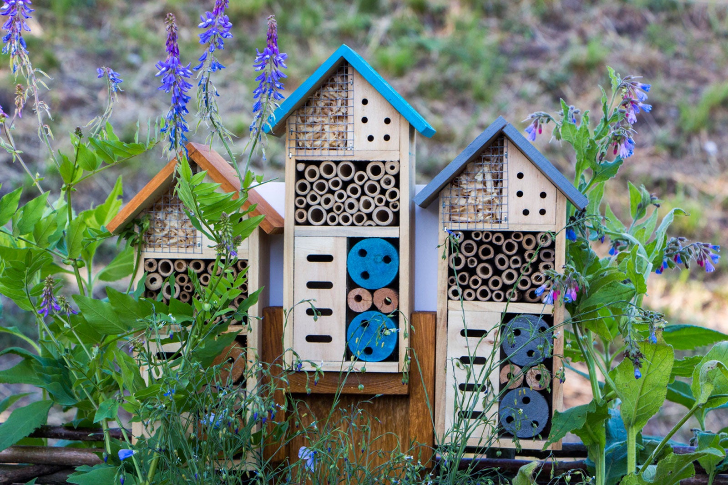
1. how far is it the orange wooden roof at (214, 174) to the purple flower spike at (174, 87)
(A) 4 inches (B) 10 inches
(A) 4 inches
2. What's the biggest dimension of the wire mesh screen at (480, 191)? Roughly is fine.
3 inches.
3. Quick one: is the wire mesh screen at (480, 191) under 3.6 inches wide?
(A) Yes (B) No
(A) Yes
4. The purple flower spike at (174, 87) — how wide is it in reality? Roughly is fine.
1 inch.
